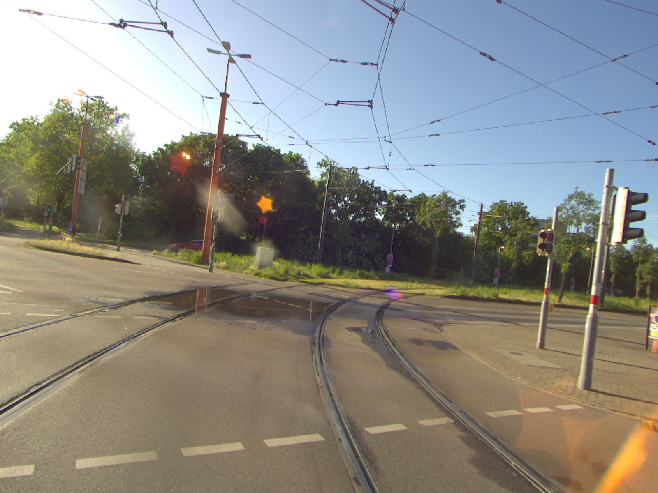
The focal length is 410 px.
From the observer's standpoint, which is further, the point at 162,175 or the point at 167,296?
the point at 162,175

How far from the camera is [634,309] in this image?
34.1 meters

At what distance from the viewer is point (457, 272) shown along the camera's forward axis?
66.0 meters

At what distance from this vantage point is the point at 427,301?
66.8 feet

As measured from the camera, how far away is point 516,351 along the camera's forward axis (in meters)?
9.84

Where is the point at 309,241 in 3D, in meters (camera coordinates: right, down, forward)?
(-2.58, -0.58, 53.19)

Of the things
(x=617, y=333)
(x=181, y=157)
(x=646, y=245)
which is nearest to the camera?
(x=617, y=333)

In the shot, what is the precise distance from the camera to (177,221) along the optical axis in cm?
4409

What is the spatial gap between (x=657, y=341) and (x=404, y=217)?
149 feet

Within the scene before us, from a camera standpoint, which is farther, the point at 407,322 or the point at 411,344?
the point at 407,322

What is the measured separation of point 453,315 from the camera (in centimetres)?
1594

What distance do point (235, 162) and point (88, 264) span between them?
102 ft

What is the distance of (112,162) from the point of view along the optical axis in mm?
51916

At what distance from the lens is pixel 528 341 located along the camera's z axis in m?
11.7

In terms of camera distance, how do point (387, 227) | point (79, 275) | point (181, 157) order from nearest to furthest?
point (79, 275) → point (181, 157) → point (387, 227)

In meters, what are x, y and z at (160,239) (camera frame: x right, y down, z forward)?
(-19.24, -0.74, 45.49)

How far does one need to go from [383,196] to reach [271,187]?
16.5 metres

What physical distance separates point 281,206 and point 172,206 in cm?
1178

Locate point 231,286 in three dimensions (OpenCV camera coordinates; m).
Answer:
(-3.74, 1.49, 15.33)

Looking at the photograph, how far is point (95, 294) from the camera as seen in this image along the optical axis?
31.1ft

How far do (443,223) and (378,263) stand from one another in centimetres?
2029

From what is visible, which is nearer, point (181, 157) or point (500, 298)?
point (500, 298)

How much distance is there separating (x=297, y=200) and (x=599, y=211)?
2859 cm
